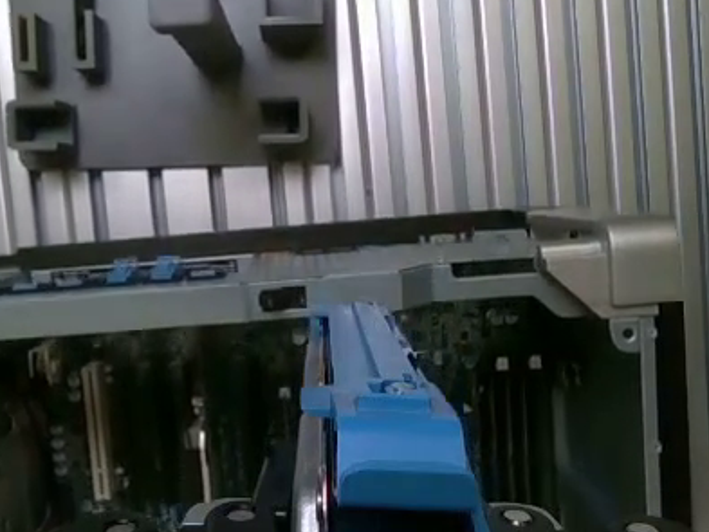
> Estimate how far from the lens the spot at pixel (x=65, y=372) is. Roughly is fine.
Close to 44 cm.
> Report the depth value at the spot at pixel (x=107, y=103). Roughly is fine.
45 cm.
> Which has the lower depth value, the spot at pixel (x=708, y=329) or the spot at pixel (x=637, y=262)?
The spot at pixel (x=637, y=262) is nearer the lens.
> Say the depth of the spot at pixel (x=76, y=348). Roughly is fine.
That's 44 cm.
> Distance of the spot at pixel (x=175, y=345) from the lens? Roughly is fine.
It's about 45 cm away.
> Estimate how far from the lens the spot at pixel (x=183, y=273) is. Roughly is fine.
It's roughly 33 cm from the lens.
